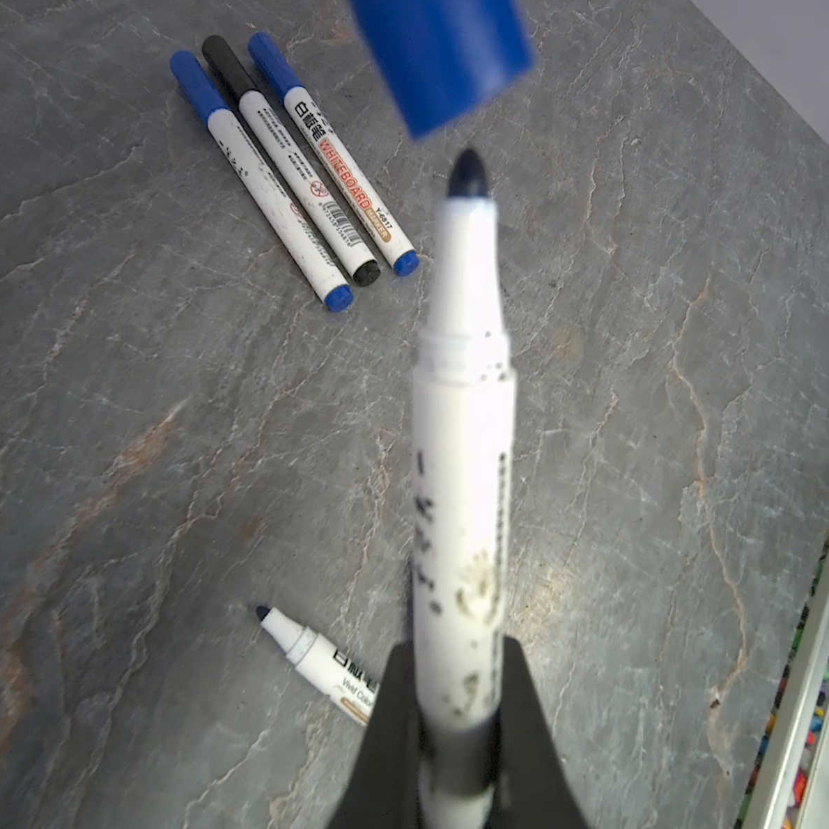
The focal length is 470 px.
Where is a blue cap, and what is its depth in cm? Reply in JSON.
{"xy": [192, 78], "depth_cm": 22.2}
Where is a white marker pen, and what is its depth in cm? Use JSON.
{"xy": [327, 667], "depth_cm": 17.0}
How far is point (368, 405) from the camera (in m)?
0.215
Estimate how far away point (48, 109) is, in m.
0.208
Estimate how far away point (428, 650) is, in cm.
6.3
